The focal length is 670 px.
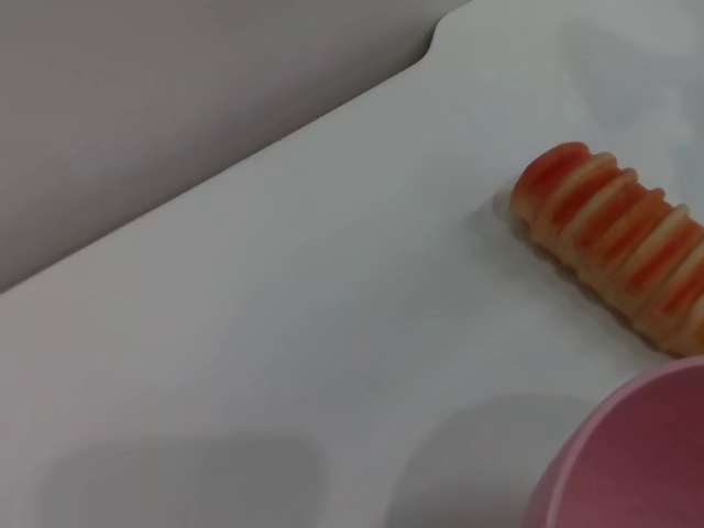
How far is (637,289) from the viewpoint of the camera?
30.9cm

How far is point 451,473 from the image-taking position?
0.272 m

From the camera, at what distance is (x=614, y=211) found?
32.0 centimetres

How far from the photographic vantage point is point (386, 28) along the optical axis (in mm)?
420

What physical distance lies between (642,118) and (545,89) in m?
0.061

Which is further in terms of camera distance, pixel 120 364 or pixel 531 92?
pixel 531 92

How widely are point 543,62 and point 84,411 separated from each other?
1.127 feet

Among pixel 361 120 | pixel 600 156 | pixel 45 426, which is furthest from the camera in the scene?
pixel 361 120

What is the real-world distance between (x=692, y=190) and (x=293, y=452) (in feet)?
0.880

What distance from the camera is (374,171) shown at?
368 millimetres

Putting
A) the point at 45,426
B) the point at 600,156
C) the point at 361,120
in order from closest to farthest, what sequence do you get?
the point at 45,426, the point at 600,156, the point at 361,120

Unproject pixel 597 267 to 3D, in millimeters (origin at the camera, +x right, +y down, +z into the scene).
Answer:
(120, 0, 319)

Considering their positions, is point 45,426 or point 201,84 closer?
point 45,426

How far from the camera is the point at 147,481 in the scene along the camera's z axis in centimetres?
26.0

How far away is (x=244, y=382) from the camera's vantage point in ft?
0.944

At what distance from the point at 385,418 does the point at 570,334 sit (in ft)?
0.327

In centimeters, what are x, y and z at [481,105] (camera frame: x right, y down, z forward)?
(8.3, -9.8, 40.8)

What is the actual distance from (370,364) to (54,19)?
19.0 centimetres

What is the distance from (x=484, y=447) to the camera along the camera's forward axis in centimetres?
28.0

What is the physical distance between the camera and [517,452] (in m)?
0.280

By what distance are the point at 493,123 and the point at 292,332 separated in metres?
0.186

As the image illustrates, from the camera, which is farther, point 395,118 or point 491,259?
point 395,118

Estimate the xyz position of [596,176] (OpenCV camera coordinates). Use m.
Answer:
(0.123, -0.044, 0.329)
